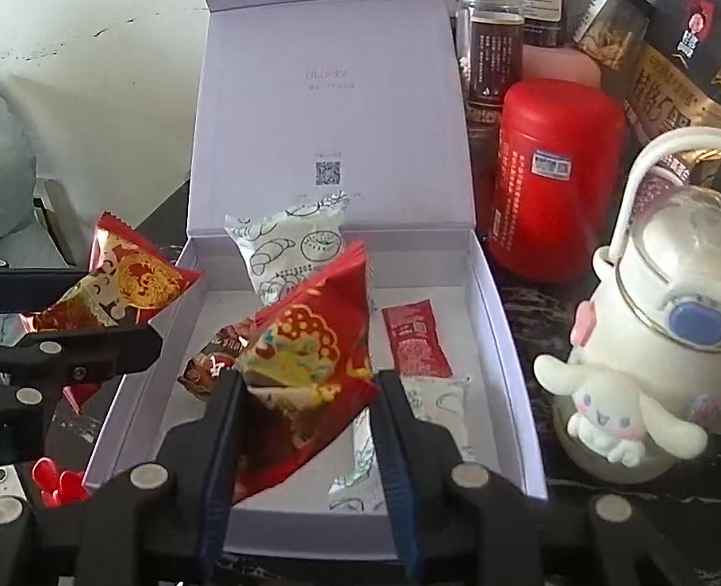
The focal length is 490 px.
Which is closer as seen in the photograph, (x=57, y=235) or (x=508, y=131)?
(x=508, y=131)

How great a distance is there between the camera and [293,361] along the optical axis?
116 millimetres

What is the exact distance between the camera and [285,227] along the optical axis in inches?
12.54

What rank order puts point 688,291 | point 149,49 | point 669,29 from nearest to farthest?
point 688,291 → point 669,29 → point 149,49

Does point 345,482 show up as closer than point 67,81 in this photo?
Yes

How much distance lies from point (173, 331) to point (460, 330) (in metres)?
0.21

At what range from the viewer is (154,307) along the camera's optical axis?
0.561 ft

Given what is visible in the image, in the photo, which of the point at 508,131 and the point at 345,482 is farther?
the point at 508,131

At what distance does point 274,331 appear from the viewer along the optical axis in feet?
0.39

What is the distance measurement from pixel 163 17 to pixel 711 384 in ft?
2.33

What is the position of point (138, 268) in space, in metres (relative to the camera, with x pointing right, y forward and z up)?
(-0.085, 0.173, 0.009)

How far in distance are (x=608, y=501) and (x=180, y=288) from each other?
0.526 ft

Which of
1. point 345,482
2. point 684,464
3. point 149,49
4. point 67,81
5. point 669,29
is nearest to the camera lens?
point 345,482

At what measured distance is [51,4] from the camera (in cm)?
56.3

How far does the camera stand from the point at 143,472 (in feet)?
0.25

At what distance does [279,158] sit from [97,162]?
0.57 meters

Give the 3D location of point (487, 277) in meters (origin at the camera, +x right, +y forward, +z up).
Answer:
(0.087, 0.327, 0.010)

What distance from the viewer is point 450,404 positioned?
25.6 cm

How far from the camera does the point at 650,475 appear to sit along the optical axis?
9.35 inches

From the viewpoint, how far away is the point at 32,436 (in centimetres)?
9.9

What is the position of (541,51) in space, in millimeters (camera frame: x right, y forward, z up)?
(169, 381, 212)

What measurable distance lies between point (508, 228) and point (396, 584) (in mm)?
280

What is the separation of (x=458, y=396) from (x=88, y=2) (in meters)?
0.73
